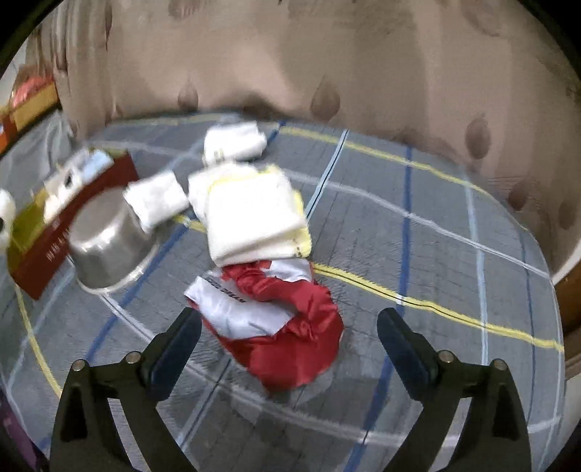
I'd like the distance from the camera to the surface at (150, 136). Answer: 34.3 cm.
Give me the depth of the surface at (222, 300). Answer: 13.3 cm.
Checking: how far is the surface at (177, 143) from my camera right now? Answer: 31.1 cm.
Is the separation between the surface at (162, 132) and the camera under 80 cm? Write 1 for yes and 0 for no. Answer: 1
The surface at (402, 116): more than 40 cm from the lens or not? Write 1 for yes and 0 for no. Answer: 0
